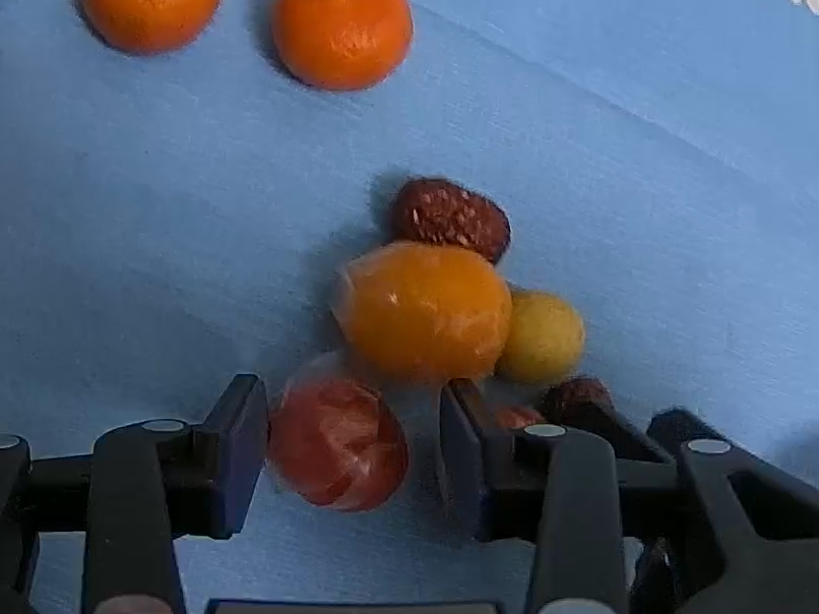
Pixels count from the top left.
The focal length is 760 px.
Roughly how far is the blue cloth at (52, 236) from the small yellow fruit at (543, 351) in the actual scene? Don't use digits.

thirteen centimetres

Depth reading at the red fruit at (339, 452)? Don't use digits.

fifteen centimetres

Check whether the width of the red fruit at (339, 452) is under 4 centimetres. Answer yes or no.

yes

